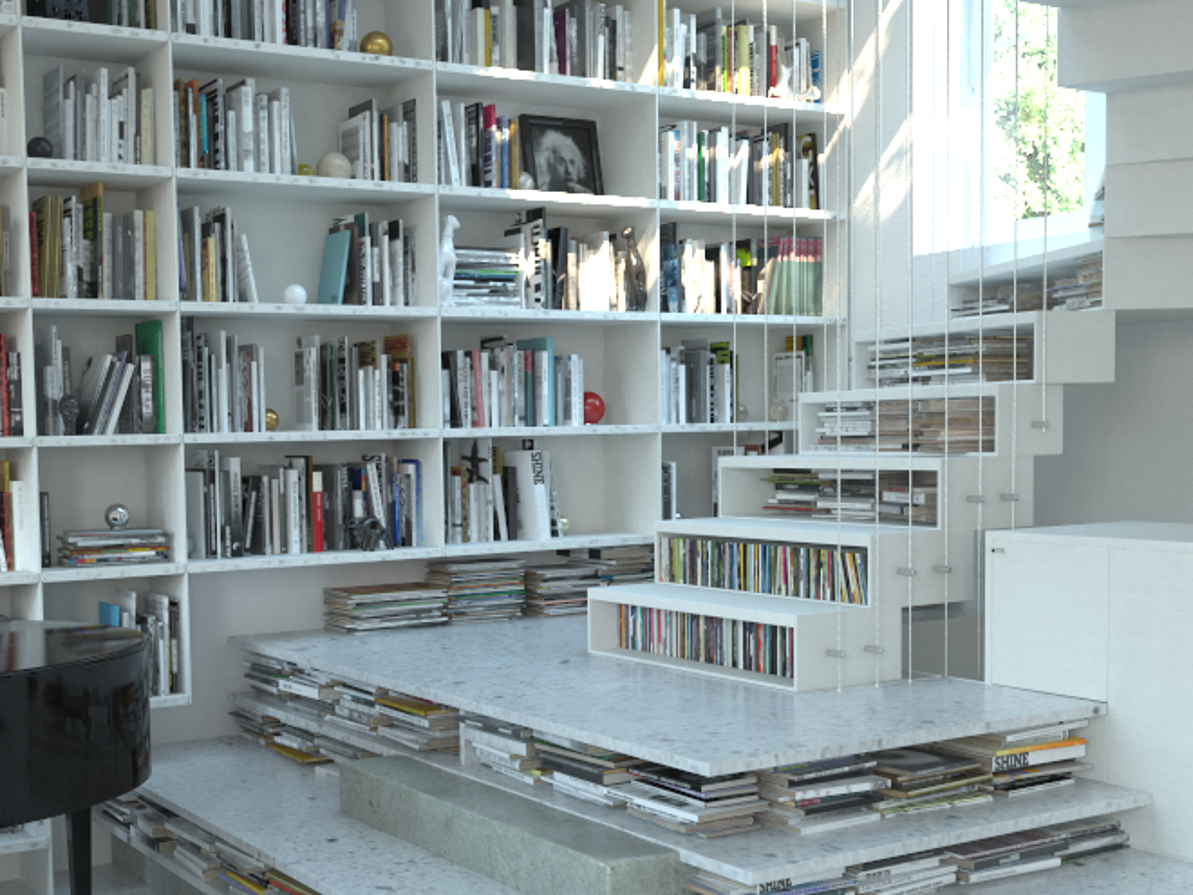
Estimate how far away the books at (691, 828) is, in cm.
322.4
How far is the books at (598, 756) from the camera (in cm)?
344.7
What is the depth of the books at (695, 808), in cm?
321.0
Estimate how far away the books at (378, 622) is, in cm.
507.7
